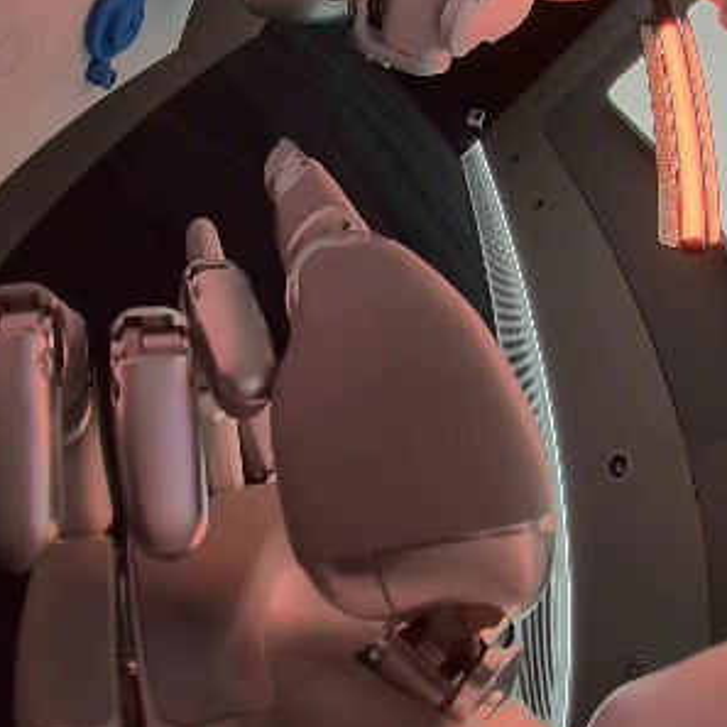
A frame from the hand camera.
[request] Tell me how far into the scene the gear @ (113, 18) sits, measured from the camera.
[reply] Roughly 0.130 m
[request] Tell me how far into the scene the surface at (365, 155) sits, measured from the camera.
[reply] Roughly 1.334 m
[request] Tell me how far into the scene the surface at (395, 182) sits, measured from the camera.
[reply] Roughly 1.494 m
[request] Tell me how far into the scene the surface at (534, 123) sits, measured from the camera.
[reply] Roughly 2.307 m
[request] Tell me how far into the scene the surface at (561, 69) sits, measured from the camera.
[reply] Roughly 2.237 m
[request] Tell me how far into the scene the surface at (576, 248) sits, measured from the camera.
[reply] Roughly 1.845 m
